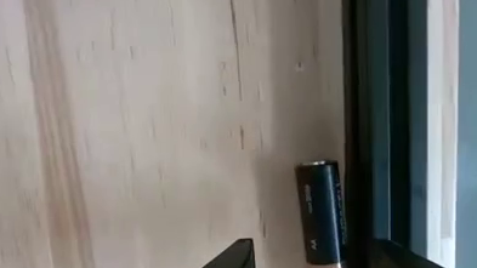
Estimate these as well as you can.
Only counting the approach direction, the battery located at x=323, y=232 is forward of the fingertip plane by 2.0 cm.
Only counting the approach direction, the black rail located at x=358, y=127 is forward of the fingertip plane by 3.6 cm.
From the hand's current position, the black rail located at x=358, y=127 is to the right.
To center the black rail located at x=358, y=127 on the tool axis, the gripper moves 1.5 cm right and 2.8 cm up.
